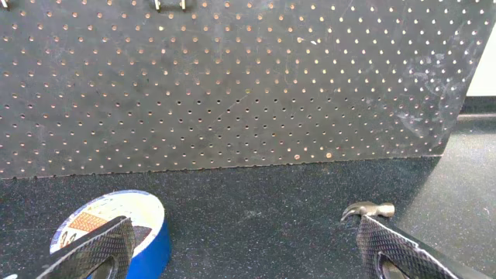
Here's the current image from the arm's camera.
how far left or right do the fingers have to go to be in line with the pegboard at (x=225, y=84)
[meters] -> left 0.033 meters
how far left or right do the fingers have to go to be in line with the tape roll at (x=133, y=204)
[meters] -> left 0.122 meters
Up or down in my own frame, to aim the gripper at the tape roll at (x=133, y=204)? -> down
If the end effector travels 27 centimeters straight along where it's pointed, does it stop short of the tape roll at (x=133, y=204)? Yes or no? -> no
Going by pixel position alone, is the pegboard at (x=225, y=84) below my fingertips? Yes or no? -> no
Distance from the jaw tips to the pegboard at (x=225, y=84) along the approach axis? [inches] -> 9.9 inches
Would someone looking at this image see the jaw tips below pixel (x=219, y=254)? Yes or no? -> no
